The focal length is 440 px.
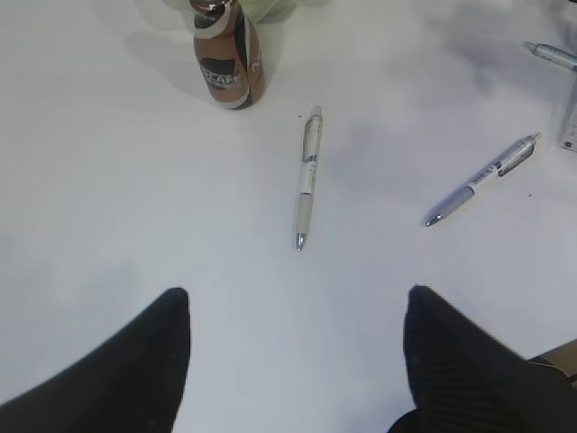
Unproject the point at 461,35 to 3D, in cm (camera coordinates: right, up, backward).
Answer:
(18.1, 17.5, -47.1)

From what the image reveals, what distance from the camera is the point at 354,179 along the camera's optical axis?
0.43m

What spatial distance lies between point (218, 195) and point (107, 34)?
221mm

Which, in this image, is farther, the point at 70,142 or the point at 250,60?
the point at 70,142

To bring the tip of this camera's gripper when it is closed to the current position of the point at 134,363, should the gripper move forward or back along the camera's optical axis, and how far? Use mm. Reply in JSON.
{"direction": "back", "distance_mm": 37}

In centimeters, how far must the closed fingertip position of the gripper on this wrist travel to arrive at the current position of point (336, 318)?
28.3

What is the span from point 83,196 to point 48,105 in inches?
4.31

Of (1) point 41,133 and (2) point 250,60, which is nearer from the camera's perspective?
(2) point 250,60

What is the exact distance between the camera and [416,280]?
0.40m

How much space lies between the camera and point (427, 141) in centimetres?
43.8

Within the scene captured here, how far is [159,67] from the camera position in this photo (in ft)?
1.53

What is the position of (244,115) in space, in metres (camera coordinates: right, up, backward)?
(-0.045, 0.087, -0.450)

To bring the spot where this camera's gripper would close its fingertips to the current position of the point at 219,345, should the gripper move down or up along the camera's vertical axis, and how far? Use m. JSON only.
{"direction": "down", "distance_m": 0.094}

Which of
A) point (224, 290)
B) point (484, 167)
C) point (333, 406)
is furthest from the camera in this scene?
point (484, 167)

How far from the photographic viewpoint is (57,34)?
0.48 meters

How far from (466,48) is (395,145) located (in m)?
0.14

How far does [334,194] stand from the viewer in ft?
1.39

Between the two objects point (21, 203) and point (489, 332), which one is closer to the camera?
point (489, 332)

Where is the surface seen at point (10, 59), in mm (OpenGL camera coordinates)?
(-296, 152, -475)

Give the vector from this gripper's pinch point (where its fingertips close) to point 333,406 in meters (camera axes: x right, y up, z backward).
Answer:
(0.034, -0.139, -0.251)

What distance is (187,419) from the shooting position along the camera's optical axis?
372 millimetres

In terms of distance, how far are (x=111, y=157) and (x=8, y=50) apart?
0.18m

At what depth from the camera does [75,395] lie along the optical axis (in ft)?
0.23

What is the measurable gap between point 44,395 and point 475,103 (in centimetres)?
45.9

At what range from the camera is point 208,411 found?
0.37m

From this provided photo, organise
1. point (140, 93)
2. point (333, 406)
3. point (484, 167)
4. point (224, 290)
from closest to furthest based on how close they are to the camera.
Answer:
point (333, 406) < point (224, 290) < point (484, 167) < point (140, 93)

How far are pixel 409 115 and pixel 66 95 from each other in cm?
35.2
